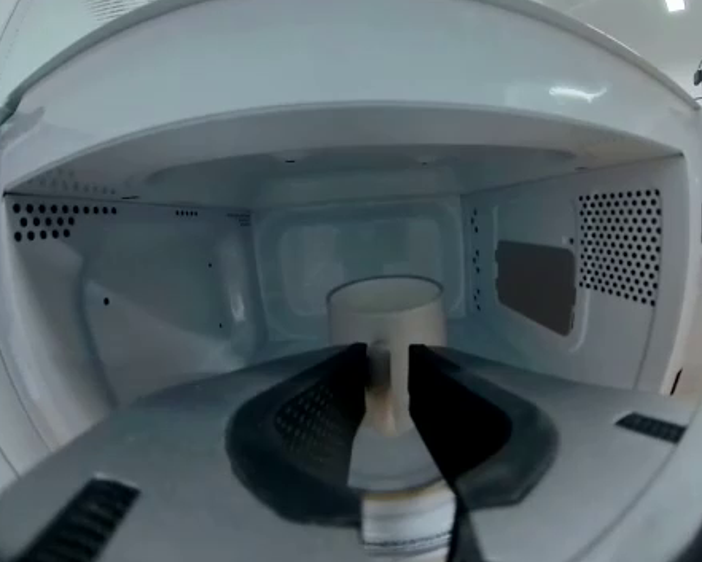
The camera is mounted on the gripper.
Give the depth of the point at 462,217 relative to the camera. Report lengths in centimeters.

30.4 cm.

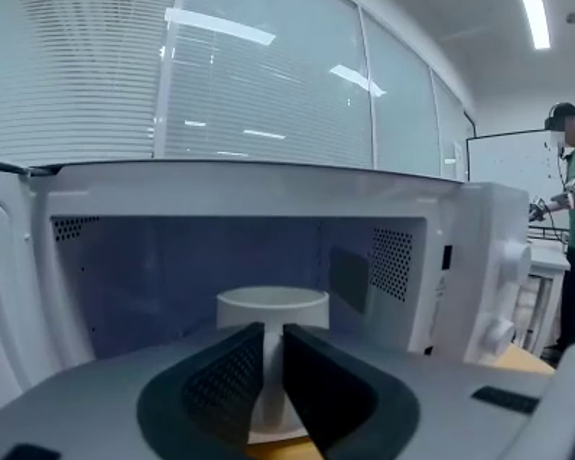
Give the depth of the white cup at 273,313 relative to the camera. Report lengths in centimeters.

12.6 cm.

